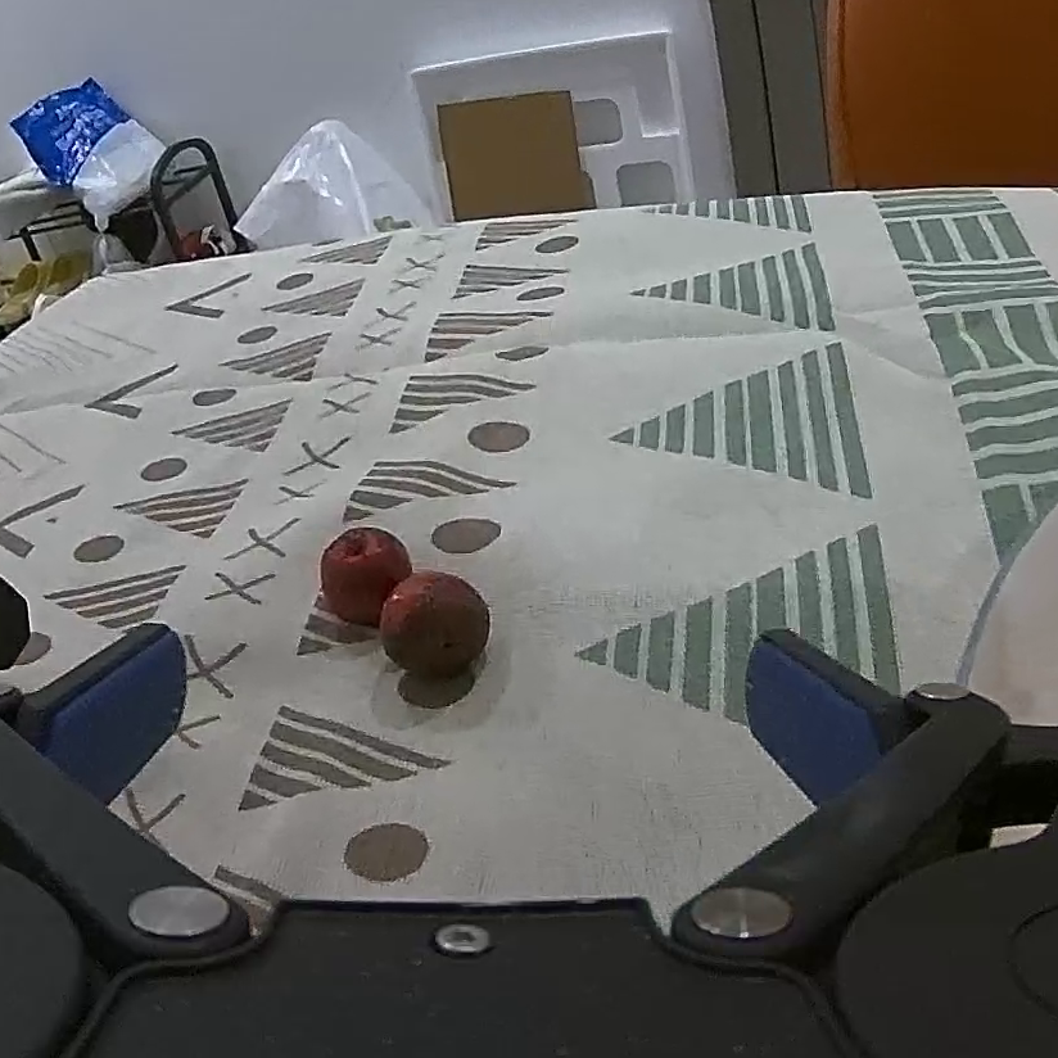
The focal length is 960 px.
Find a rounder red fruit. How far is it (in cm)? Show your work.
Position in the image: (360, 569)
Opposite edges: (334, 614), (386, 532)
Apparent size = √((386 − 334)² + (614 − 532)²) = 97 px
Real size ≈ 2.5 cm
Distance from the camera = focal length × real size / apparent size = 960 × 2.5 / 97 = 24.7 cm
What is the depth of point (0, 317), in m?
2.04
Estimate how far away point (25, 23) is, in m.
1.82
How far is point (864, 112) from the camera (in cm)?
50.9
